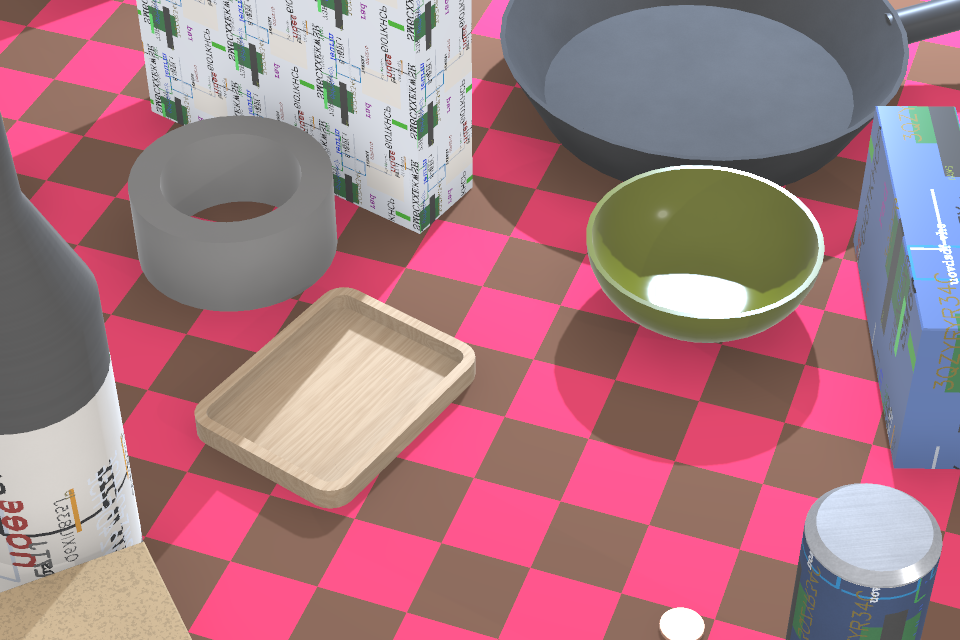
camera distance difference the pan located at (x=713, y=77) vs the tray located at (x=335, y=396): 7.9 inches
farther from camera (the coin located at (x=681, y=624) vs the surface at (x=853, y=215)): the surface at (x=853, y=215)
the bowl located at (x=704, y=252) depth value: 42.8 inches
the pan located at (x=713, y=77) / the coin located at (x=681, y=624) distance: 16.6 inches
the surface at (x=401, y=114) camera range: 41.5 inches
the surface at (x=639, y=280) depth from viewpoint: 42.1 inches
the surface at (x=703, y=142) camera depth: 45.7 inches
